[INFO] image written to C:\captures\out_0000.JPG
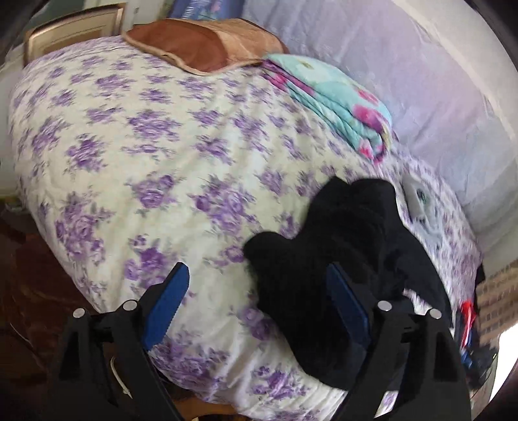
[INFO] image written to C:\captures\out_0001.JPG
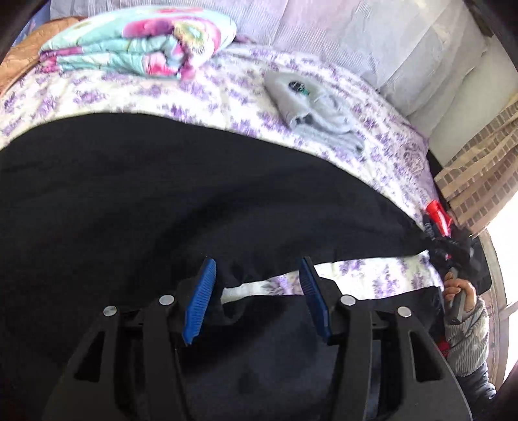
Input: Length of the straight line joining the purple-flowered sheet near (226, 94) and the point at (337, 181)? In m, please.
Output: 0.247 m
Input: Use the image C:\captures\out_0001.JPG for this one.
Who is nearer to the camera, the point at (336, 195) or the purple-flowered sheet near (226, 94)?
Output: the point at (336, 195)
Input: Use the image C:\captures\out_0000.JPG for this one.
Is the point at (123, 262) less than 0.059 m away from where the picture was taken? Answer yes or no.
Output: no
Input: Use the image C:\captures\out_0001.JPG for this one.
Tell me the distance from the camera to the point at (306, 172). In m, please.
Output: 0.262 m
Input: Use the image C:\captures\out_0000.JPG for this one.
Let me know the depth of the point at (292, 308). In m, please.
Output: 0.145 m
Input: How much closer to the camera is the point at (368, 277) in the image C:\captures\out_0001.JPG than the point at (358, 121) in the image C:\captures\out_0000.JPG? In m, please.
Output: 0.219 m
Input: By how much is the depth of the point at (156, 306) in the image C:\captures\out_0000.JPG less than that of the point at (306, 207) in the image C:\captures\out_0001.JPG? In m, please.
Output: 0.157 m
